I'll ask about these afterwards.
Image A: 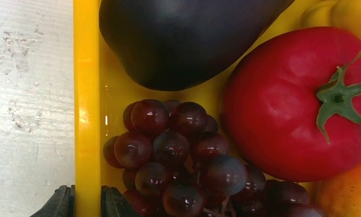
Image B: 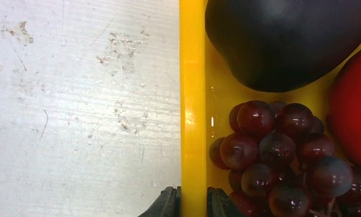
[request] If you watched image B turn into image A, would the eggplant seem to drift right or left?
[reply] Left.
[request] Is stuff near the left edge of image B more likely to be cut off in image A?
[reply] Yes.
